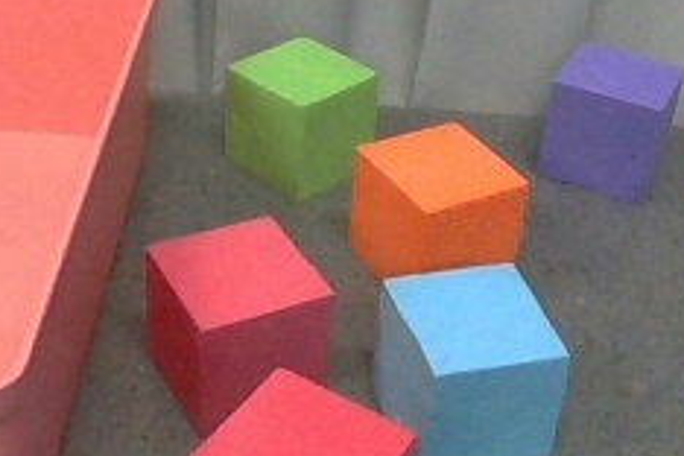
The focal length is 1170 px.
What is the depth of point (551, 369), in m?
0.452
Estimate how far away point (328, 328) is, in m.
0.486
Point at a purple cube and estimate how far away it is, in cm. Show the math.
Pixel: (612, 97)
Endpoints: (590, 185), (626, 53)
Apparent span = sqrt((626 - 590)**2 + (185 - 53)**2) = 137 px
Real span ~ 7.7 cm
Distance = focal length * real span / apparent span = 1170 * 7.7 / 137 = 65.8 cm
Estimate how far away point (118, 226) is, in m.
0.566
